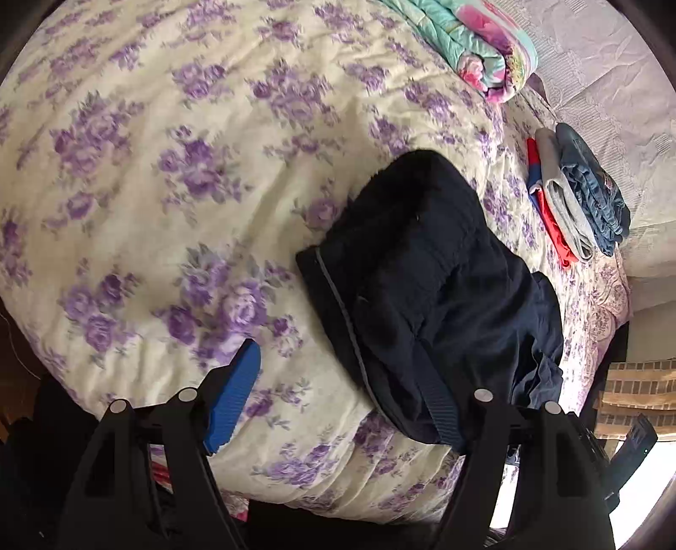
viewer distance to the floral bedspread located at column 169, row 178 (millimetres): 116
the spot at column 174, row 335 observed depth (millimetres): 112
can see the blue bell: Nope.
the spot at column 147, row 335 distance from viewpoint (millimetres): 104
